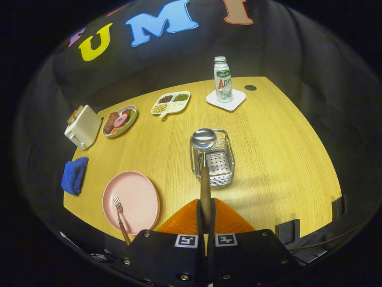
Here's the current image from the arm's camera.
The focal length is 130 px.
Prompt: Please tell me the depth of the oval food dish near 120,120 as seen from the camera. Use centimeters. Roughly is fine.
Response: about 54 centimeters

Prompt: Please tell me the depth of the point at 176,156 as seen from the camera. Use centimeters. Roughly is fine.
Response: about 37 centimeters

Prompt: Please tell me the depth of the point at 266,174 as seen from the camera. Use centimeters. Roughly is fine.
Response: about 26 centimeters

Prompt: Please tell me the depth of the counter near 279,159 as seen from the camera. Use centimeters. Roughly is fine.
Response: about 27 centimeters

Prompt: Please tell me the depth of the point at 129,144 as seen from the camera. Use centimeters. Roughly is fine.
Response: about 46 centimeters

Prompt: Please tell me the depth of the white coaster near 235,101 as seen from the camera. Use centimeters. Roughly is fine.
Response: about 44 centimeters

